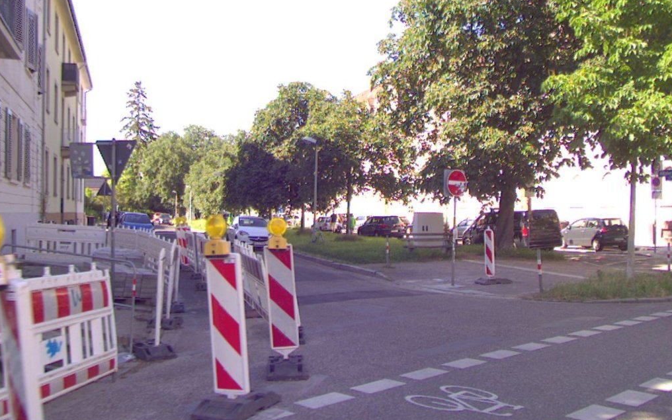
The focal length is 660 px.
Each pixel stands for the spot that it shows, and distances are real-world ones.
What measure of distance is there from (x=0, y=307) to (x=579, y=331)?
7181mm

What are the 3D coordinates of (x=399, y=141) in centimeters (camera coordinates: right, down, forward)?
(259, -270, 2739)

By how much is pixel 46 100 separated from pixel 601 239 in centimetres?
2527

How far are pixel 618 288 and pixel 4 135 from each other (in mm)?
14150

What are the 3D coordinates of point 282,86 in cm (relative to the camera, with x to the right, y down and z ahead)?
(-323, -702, 3882)

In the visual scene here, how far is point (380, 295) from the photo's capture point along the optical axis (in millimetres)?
12576

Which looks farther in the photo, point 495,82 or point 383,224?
point 383,224

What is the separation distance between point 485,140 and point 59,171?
68.2 feet

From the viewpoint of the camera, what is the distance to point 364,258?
20.5 m

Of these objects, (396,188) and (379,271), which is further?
(396,188)

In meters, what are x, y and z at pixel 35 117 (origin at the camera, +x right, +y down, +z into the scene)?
(-9.91, -2.95, 20.95)

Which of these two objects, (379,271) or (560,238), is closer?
(379,271)

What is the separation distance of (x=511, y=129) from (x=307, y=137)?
8.53 metres

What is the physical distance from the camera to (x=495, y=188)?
70.0 ft

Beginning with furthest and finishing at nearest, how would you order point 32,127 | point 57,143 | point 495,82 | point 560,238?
1. point 57,143
2. point 560,238
3. point 495,82
4. point 32,127

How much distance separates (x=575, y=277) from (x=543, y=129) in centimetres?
670

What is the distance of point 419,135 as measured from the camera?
26750mm

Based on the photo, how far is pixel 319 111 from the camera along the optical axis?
108ft

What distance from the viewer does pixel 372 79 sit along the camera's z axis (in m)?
25.7

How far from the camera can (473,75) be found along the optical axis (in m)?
22.1

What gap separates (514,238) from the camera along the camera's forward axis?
23.2 m

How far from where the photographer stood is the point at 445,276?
665 inches

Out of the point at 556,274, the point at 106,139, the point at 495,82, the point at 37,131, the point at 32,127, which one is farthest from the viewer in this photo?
the point at 37,131
